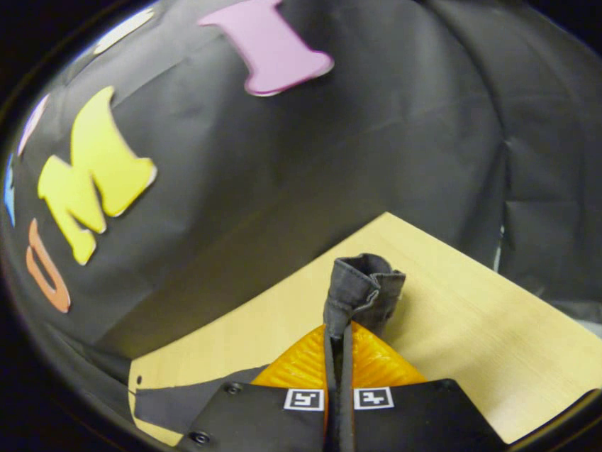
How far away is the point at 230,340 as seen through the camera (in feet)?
1.327

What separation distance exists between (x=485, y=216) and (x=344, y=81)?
22.84 inches

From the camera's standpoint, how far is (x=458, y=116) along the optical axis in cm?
38.4

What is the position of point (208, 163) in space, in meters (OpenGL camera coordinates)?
(-0.164, 0.123, -0.362)

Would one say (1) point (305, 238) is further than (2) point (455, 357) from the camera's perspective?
Yes

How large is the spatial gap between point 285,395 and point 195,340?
1.853ft

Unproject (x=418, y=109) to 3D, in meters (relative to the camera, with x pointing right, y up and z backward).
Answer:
(0.250, 0.303, -0.396)

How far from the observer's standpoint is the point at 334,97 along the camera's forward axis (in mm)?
369

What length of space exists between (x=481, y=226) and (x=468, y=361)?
0.578m

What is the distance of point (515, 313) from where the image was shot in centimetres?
14.3

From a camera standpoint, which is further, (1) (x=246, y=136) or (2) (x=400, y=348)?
(1) (x=246, y=136)

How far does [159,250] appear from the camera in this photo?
0.404m

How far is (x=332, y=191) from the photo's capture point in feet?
1.529

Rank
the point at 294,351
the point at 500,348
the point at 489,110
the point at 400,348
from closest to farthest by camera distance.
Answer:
the point at 294,351 < the point at 500,348 < the point at 400,348 < the point at 489,110

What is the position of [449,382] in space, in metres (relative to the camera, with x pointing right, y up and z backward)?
(0.053, -0.067, -0.051)

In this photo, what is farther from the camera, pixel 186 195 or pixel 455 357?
pixel 186 195

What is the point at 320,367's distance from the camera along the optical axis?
0.280 ft

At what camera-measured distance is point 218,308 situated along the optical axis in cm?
51.6

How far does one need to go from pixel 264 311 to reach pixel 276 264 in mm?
123

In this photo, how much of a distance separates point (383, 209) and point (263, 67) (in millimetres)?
439

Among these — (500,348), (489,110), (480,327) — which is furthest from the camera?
(489,110)

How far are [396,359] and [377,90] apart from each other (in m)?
0.502

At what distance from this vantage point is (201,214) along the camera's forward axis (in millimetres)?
399
